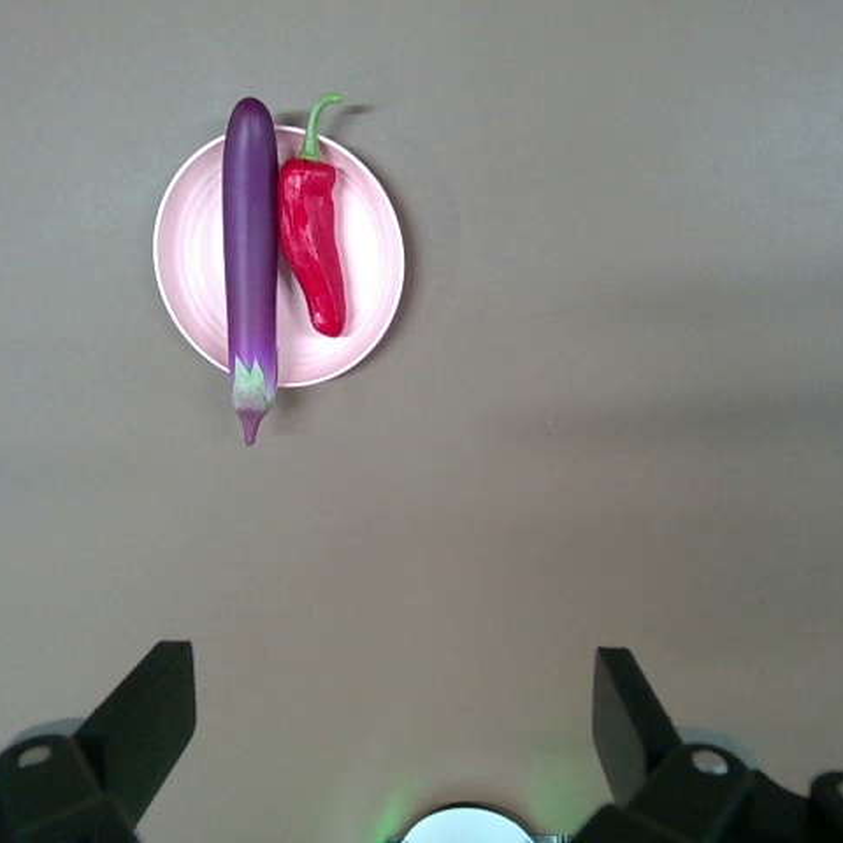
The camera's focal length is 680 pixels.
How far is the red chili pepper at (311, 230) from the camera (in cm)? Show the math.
Actual size ~ 15.3 cm
Opposite edges: (309, 115), (313, 326)
Size in the image = sqrt((313 - 309)**2 + (326 - 115)**2) = 211 px
Depth = focal length * actual size / size in the image = 680 * 15.3 / 211 = 49.3 cm
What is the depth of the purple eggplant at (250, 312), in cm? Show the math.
Actual size ~ 25.1 cm
Opposite edges: (250, 99), (250, 443)
Size in the image = 443 - 99 = 344 px
Depth = focal length * actual size / size in the image = 680 * 25.1 / 344 = 49.6 cm
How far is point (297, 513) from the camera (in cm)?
61.6
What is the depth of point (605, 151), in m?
0.516
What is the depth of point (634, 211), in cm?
52.7
